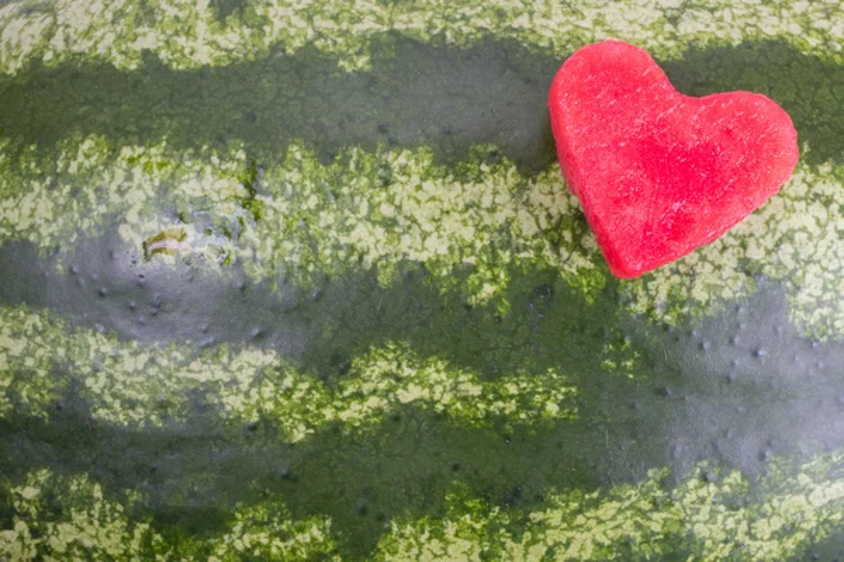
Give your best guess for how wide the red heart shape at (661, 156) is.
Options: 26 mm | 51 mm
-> 51 mm
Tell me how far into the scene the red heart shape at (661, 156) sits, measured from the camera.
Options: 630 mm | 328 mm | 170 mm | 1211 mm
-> 328 mm
